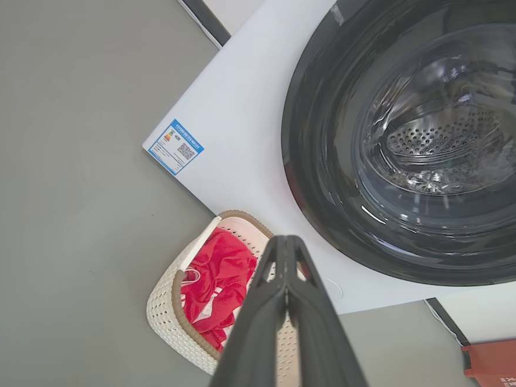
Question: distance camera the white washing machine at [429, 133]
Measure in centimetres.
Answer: 43.1

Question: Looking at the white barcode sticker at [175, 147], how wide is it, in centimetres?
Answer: 7.0

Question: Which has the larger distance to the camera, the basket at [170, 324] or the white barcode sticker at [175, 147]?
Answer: white barcode sticker

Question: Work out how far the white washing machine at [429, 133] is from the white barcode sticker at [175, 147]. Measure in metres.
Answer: 0.445

